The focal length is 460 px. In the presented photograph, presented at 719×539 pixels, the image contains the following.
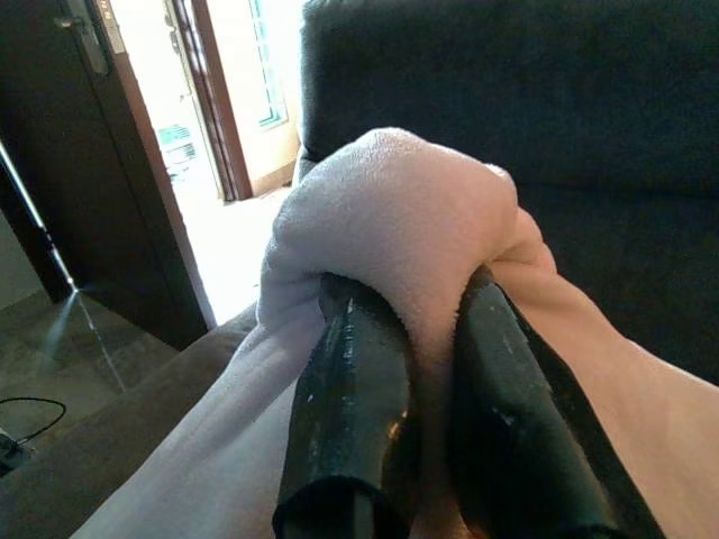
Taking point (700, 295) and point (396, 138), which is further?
point (700, 295)

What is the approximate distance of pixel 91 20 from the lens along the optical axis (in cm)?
82.1

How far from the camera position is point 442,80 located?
1.476 ft

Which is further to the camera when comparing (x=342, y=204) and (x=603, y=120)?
(x=603, y=120)

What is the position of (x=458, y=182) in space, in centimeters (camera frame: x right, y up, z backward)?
(1.8, 1.4, -8.2)

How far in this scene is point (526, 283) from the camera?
0.350 feet

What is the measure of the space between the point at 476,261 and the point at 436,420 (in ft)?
0.09

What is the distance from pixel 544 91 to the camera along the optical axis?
401 mm

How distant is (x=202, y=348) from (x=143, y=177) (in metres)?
0.58

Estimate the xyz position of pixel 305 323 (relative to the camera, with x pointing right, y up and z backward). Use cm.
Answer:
(-1.3, -1.5, -10.6)

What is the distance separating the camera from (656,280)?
39.6 cm

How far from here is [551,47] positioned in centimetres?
39.2

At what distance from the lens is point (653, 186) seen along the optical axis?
388 mm

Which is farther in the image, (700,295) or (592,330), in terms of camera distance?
(700,295)

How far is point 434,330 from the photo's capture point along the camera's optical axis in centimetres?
6.7

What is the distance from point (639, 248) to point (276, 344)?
0.40 metres
